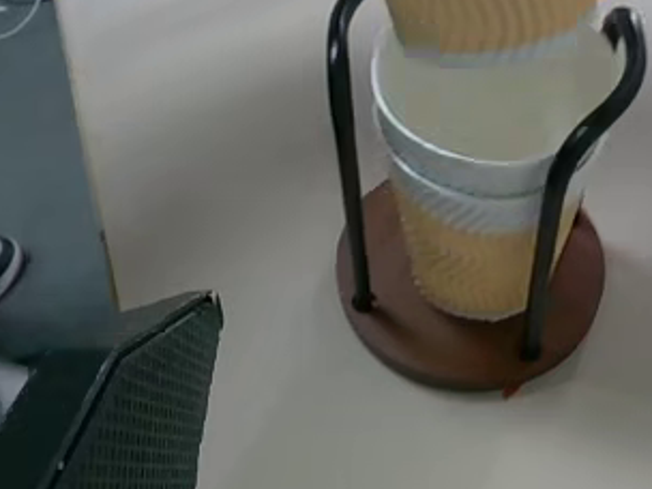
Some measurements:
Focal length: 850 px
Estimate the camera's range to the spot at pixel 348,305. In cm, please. 31.6 centimeters
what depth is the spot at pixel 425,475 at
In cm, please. 28.5 centimeters
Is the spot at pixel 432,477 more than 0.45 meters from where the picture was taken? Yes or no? no
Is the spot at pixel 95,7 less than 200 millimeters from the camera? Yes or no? no
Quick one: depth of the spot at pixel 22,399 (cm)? 7.6 centimeters
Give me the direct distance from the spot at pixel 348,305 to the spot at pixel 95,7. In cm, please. 21.7 centimeters
